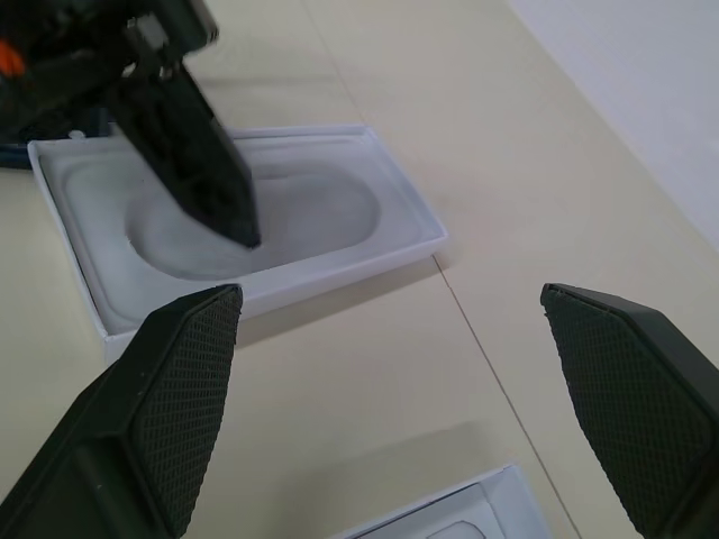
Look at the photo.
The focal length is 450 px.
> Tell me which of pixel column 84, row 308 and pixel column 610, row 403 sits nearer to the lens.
Pixel column 610, row 403
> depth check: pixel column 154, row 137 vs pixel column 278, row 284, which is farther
Pixel column 278, row 284
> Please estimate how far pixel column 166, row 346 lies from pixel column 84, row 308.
~11.7 cm
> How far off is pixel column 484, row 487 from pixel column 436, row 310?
~8.6 cm
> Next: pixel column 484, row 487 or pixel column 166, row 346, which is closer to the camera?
Pixel column 166, row 346
